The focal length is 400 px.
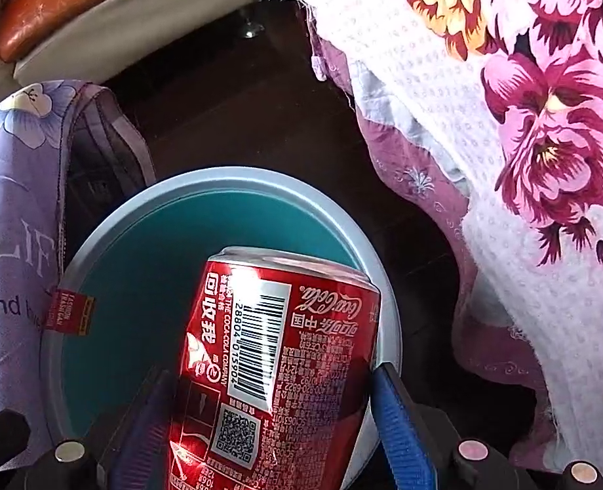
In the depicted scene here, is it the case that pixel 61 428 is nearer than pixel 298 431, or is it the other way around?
pixel 298 431

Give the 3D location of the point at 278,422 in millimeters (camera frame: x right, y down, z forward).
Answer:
(-5, 46, 97)

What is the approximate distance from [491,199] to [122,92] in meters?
1.132

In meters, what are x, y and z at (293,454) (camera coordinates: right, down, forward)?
(-0.002, 0.055, 0.097)

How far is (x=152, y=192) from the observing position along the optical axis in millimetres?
271

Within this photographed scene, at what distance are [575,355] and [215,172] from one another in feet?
0.899

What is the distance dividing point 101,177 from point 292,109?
547 mm

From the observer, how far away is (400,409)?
0.310 feet

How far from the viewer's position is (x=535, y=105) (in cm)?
19.4

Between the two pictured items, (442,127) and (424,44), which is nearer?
(424,44)

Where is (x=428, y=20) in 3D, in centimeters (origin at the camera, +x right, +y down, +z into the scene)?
(9.2, -16.0, 24.5)

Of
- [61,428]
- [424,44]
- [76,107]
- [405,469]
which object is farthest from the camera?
[76,107]

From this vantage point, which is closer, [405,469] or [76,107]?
[405,469]

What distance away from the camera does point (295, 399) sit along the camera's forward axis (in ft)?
0.323

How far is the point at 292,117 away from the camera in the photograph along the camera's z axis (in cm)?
89.3

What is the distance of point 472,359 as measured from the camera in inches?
15.71

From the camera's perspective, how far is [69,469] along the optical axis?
0.206ft

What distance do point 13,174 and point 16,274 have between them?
0.093 meters

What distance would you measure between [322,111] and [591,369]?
31.19 inches

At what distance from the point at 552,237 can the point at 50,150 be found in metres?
0.399

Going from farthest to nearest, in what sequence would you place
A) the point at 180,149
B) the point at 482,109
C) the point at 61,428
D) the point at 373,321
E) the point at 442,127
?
the point at 180,149 → the point at 442,127 → the point at 482,109 → the point at 61,428 → the point at 373,321

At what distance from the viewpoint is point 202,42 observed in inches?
42.94

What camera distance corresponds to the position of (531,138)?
0.191 m
